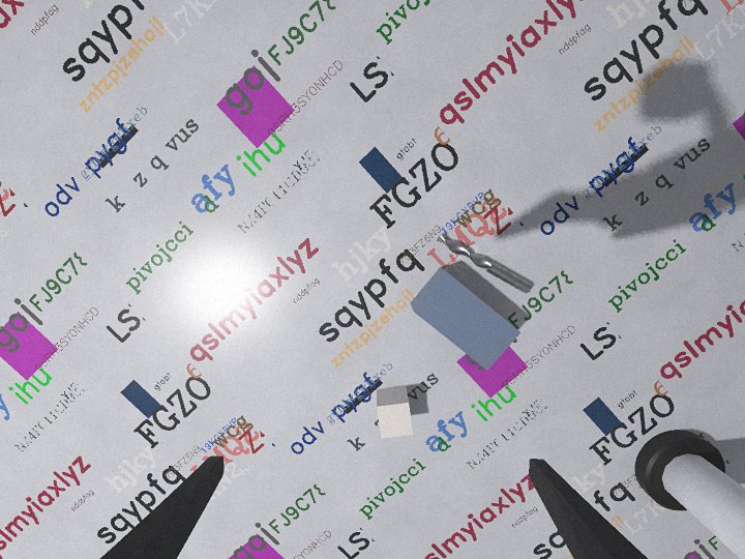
How much reach is still needed along the approach axis to get level with the block at x=393, y=412? In cm, please.
Answer:
Roughly 26.6 cm.
What's the horizontal offset of the block at x=393, y=412 from the tool tip in this view? In cm, please.
Answer:
Close to 1.8 cm to the right.
left or right to line up w/ the spot at x=558, y=281?
Answer:
Right.
Left or right of the gripper: the drill bit?
Answer:
It's right for the drill bit.
In its own camera frame, must the tool tip rise or drop to point straight at the drill bit?
Answer:
Should be up.
Compute the lateral displacement of the block at x=464, y=319 from the center of the fingertips. In cm, please.
Answer:
That's 8.7 cm to the right.
